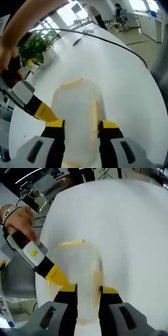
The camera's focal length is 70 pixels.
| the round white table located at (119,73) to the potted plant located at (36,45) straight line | 560 mm |
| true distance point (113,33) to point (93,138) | 3105 mm |
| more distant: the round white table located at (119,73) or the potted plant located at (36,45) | the potted plant |
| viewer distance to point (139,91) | 155 mm |
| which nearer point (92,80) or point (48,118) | point (48,118) |
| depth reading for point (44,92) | 358 mm |
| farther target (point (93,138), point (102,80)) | point (102,80) |
